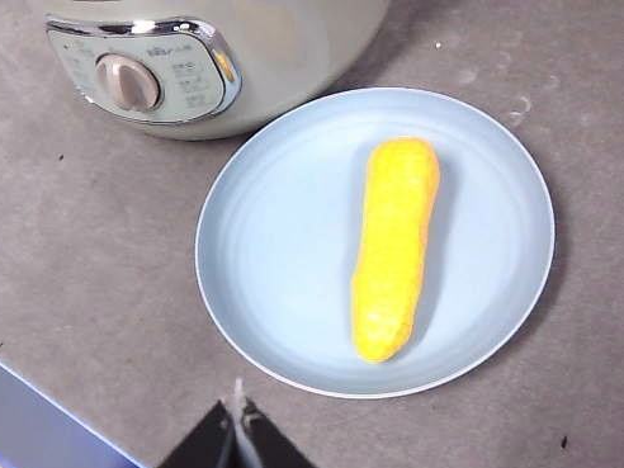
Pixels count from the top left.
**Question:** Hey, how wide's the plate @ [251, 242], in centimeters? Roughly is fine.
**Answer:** About 20cm across.

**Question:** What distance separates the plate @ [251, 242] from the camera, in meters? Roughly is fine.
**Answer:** Its depth is about 0.36m.

